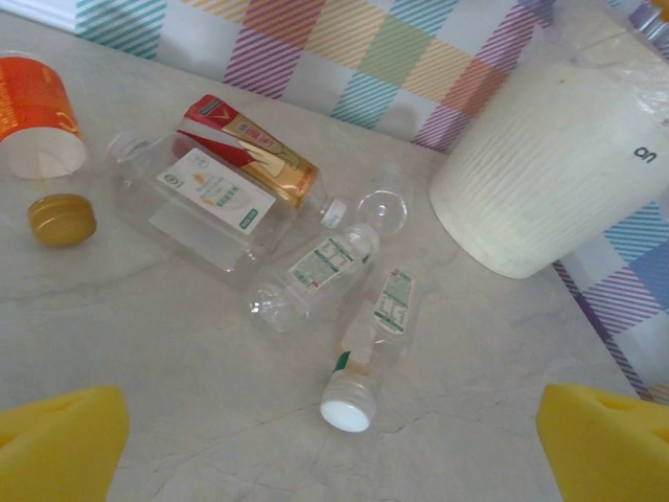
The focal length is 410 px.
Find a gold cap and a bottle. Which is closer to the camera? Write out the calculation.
Gold cap: at (61, 219), depth ≈ 27.6 cm
Bottle: at (377, 339), depth ≈ 32.9 cm
Depths: 27.6 < 32.9
Closer: gold cap
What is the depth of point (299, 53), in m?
0.559
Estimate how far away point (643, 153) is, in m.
0.427
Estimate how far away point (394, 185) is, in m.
0.449
